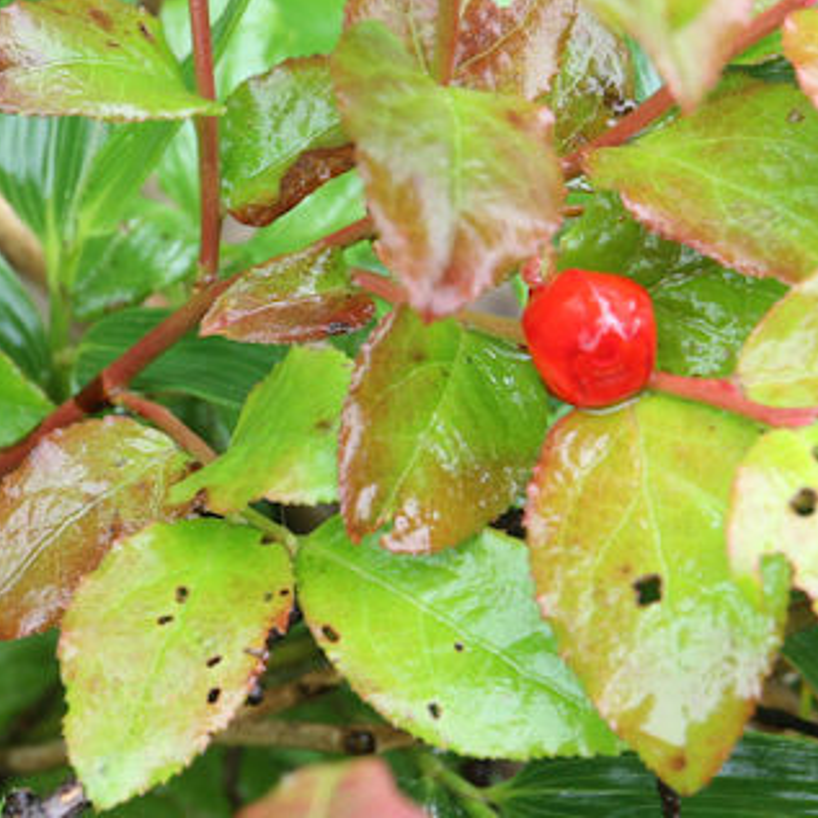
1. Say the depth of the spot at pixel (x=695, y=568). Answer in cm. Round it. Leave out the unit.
13
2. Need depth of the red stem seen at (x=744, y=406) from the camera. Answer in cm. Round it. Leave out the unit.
13
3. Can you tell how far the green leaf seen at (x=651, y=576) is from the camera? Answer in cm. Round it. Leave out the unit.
13
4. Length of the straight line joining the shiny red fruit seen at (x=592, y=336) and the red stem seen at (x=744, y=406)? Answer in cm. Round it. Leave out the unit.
1
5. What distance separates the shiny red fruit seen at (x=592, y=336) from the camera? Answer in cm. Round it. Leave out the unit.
13
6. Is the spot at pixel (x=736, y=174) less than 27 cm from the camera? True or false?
true
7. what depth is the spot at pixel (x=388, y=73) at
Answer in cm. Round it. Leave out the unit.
12
